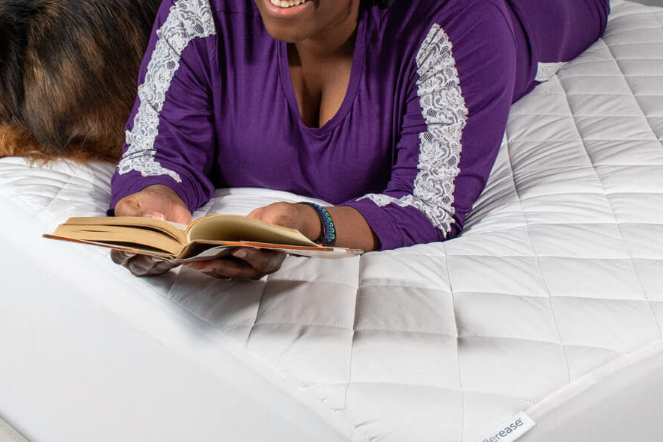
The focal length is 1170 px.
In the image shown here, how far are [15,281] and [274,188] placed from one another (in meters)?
0.42

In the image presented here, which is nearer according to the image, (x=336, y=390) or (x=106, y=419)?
(x=336, y=390)

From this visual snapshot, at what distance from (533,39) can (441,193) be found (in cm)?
61

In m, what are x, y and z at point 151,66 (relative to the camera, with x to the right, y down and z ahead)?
(-0.27, -0.23, 1.70)

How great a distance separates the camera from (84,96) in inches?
72.8

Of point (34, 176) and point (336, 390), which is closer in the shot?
point (336, 390)

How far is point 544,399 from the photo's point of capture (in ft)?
3.99

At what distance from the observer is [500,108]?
1631 mm

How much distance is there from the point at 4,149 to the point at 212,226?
0.71m

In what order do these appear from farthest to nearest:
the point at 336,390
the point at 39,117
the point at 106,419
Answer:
the point at 39,117, the point at 106,419, the point at 336,390

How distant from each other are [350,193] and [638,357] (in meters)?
0.56

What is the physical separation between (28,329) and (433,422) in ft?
2.13

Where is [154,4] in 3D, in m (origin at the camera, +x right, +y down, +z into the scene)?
(-0.30, -0.37, 1.97)

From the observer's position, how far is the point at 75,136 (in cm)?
186

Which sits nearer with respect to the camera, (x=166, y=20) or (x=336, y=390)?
(x=336, y=390)

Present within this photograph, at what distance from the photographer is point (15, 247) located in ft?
5.21

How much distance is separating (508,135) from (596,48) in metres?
0.51

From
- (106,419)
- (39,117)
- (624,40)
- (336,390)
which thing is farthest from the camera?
(624,40)

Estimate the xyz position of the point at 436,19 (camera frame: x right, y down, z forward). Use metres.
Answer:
(0.15, -0.28, 1.62)

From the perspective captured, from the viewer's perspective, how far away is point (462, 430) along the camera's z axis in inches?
45.7

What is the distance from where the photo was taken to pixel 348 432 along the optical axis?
116cm

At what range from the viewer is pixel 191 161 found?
5.58ft

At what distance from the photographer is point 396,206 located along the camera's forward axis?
1566 millimetres
